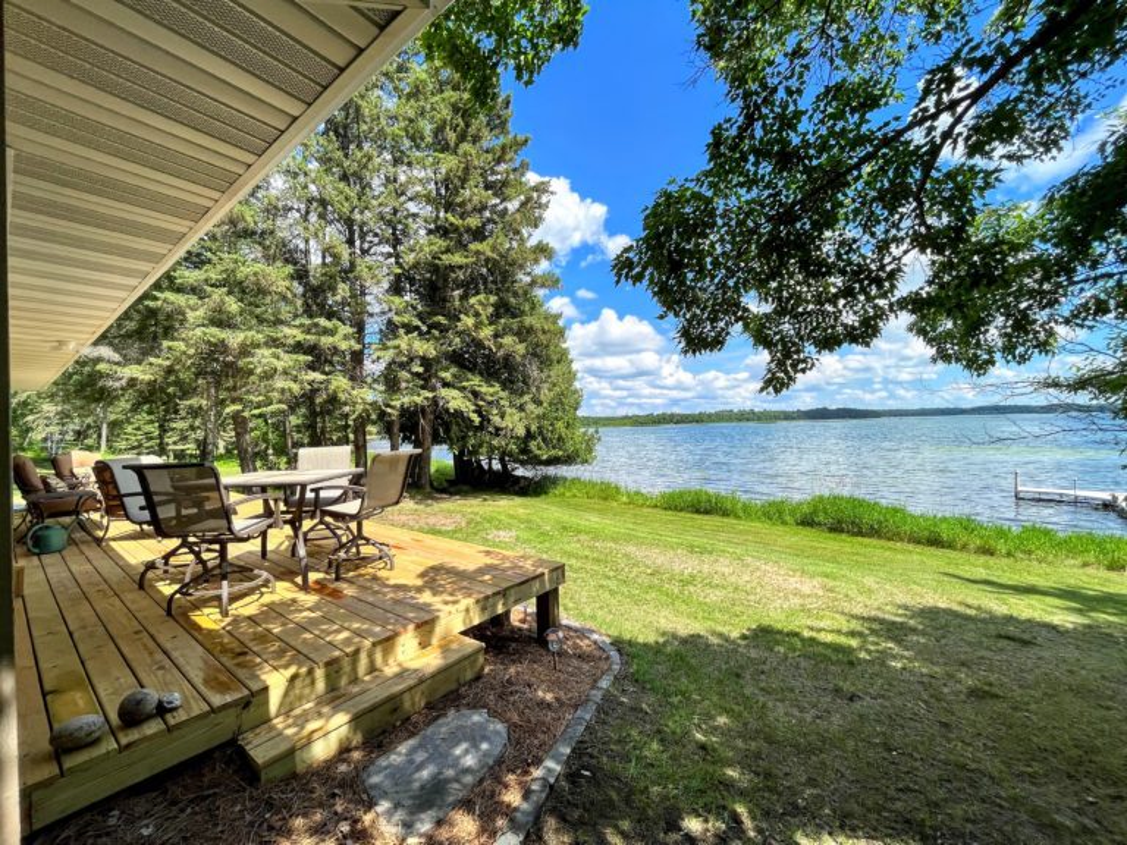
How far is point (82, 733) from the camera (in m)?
1.727
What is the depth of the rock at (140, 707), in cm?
186.6
